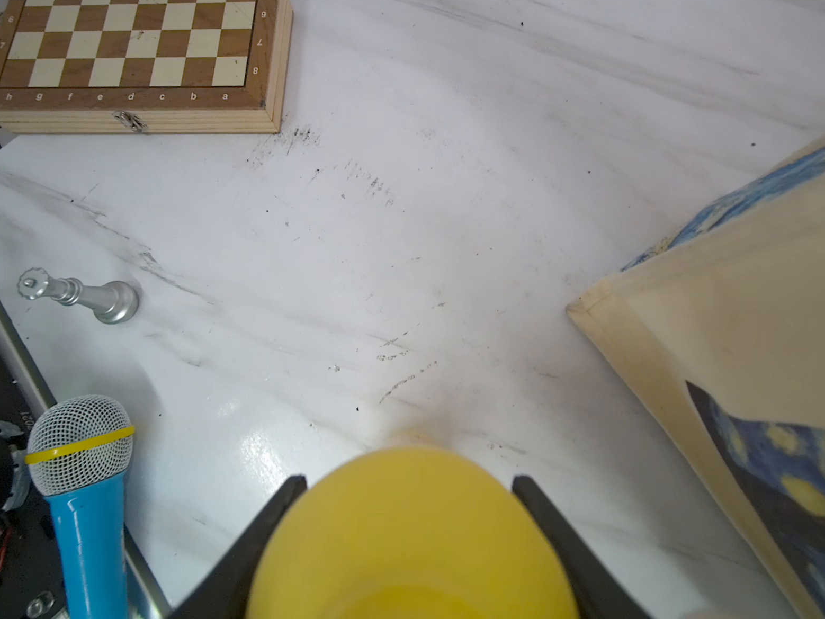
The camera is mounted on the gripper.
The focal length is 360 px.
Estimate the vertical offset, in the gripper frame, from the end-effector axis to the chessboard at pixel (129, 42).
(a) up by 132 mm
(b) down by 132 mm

a

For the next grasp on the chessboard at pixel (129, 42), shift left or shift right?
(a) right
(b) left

b

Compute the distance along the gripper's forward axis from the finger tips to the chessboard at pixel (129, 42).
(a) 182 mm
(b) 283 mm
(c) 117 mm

b

